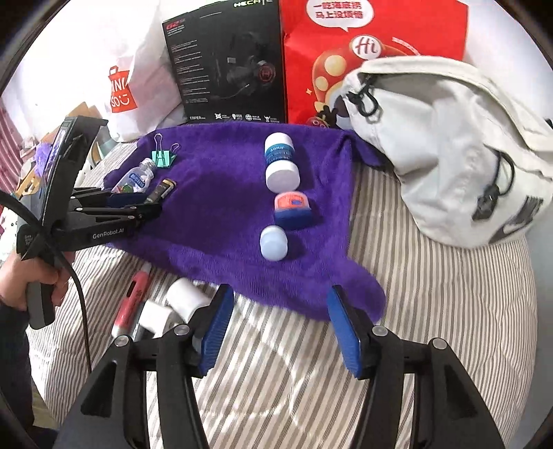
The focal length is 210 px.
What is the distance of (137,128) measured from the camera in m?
0.322

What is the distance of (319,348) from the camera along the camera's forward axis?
0.148 m

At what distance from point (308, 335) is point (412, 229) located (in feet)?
0.518

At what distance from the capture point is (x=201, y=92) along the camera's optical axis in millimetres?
293

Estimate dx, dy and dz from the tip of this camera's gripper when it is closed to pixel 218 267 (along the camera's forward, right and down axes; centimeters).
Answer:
(2.5, -4.8, -1.2)

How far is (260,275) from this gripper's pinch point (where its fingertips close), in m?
0.025

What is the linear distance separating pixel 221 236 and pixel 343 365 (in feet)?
0.531

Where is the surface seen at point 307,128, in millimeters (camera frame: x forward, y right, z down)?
(249, 34, -138)

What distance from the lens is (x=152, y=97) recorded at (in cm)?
27.7

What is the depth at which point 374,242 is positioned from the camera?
0.650ft

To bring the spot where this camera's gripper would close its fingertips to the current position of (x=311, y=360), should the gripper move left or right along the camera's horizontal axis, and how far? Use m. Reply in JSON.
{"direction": "right", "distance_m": 0.023}

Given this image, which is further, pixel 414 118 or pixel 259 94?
pixel 259 94

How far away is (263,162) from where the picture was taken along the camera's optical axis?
0.856ft

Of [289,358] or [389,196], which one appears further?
[389,196]

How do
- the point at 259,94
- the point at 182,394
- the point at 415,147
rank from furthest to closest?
the point at 259,94 > the point at 415,147 > the point at 182,394

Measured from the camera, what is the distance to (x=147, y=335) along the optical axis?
0.153 m

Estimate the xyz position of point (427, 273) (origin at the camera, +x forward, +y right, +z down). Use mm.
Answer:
(173, 146, 38)

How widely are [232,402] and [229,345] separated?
50mm

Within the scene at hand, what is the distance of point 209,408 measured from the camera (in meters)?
0.122

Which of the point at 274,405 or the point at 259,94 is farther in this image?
the point at 259,94

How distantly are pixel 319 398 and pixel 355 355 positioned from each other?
9.8 centimetres

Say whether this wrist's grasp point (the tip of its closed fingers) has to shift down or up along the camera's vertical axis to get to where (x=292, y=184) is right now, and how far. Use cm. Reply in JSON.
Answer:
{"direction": "up", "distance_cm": 8.9}

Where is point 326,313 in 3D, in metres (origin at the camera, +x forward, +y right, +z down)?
(0.151, 0.035, 0.059)

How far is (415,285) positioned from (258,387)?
16.4cm

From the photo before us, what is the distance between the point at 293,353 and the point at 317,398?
1.70 inches

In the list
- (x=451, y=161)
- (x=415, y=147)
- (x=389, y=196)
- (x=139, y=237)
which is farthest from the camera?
(x=389, y=196)

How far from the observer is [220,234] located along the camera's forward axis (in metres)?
0.208
